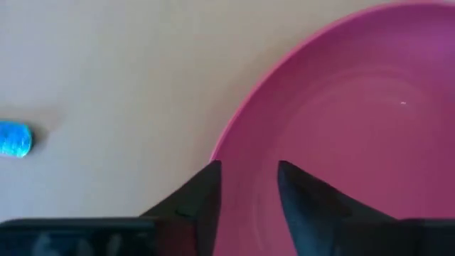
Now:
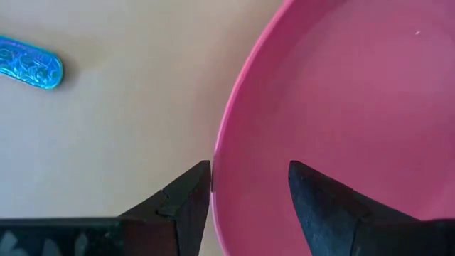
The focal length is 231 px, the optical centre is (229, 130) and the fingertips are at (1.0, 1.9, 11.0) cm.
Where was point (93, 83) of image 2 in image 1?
[60, 144]
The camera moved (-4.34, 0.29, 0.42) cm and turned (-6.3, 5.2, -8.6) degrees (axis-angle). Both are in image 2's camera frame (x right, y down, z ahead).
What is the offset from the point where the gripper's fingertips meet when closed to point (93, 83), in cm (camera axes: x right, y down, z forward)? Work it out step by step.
In image 1: (60, 144)
Lens distortion: small
With the camera's turn undone = (60, 144) rotated by (6.3, -5.2, 8.6) degrees = (26, 90)
Shift in x = 26 - 93 = -67 px
Pixels from centre = 26 - 229 = -203 px
Depth = (focal length · move right - pixels from centre · move ahead) / shift = (231 · (-4.34) - (-203) · 0.42) / (-67) = (-1002.54 - (-85.26)) / (-67) = -917.28 / (-67) = 13.7 cm
Right of the camera = (x - centre x) · depth / focal length = (93 - 229) · 13.7 / 231 = -8.1 cm
Down from the camera = (y - centre y) · depth / focal length = (83 - 130) · 13.7 / 231 = -2.8 cm
From the fingertips = (right, down, depth) - fingertips = (-8.1, -2.8, 13.7) - (1.0, 1.9, 11.0) = (-9.1, -4.7, 2.7) cm
Is that point where the fingertips would close? no
